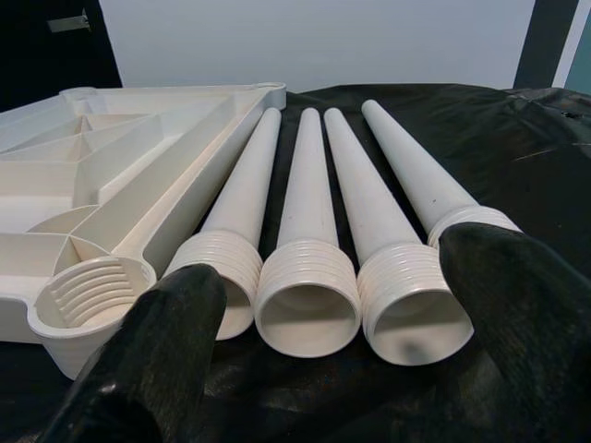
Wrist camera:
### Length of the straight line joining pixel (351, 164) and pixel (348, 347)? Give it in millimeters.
The actual distance between pixel (351, 164) and pixel (348, 347) is close to 147 mm.

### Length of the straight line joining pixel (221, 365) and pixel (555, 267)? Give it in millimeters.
The actual distance between pixel (221, 365) and pixel (555, 267) is close to 132 mm.

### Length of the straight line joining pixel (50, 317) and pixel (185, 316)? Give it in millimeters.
The actual distance between pixel (50, 317) and pixel (185, 316) is close to 105 mm.

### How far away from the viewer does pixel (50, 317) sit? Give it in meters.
The range from the camera to pixel (50, 317) is 0.147 m.

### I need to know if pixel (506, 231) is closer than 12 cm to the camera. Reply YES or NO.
YES

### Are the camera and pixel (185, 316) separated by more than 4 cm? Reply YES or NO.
YES

